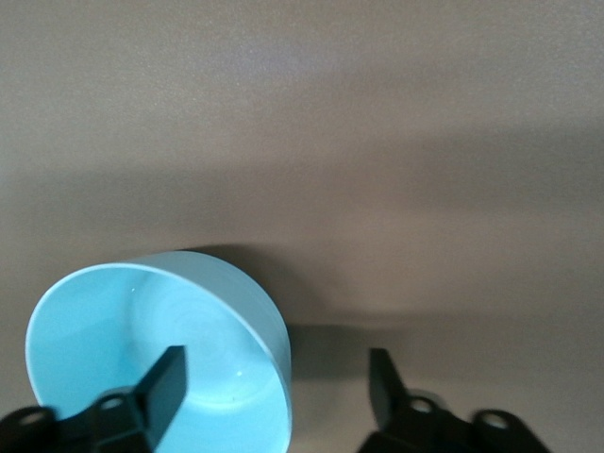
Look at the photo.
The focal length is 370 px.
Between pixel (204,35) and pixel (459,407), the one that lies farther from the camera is pixel (459,407).
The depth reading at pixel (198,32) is 149 mm.
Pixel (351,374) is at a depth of 180 mm.
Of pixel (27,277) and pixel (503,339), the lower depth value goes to pixel (503,339).
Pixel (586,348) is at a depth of 154 mm.
